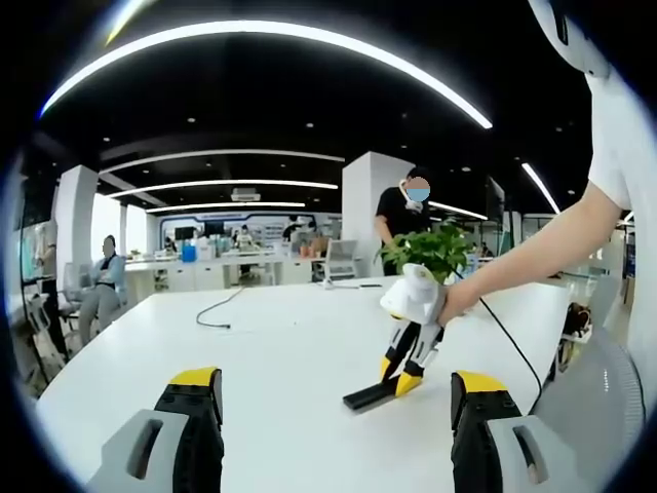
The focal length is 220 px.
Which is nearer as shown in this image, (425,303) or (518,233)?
(425,303)

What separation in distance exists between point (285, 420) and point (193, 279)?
2.447m

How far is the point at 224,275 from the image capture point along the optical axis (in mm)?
2328

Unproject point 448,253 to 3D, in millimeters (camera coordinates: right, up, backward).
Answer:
(384, 45, -703)

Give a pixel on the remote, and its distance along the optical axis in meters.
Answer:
[368,394], 0.292 meters

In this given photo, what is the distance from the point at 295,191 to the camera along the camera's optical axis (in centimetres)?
489.4

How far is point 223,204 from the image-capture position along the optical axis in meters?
4.615

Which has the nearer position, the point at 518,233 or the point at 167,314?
the point at 167,314

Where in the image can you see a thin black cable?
(215,304)

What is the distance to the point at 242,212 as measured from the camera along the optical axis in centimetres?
477.6

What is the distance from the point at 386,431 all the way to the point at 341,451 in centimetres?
6.7

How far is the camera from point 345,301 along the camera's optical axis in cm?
86.5

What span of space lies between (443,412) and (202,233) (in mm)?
5177

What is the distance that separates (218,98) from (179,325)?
247.4 cm

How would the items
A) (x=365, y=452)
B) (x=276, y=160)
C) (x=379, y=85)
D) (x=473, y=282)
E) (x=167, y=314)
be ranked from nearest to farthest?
(x=365, y=452)
(x=473, y=282)
(x=167, y=314)
(x=379, y=85)
(x=276, y=160)

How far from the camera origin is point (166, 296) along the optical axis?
80.8 cm

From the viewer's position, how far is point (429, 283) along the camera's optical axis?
0.839ft

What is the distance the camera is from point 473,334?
49.0 centimetres

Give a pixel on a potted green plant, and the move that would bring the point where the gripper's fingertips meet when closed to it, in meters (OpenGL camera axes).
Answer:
(436, 250), offset (0.349, 0.107, -0.596)

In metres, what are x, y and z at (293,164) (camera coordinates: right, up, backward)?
(-0.917, 1.986, -3.883)
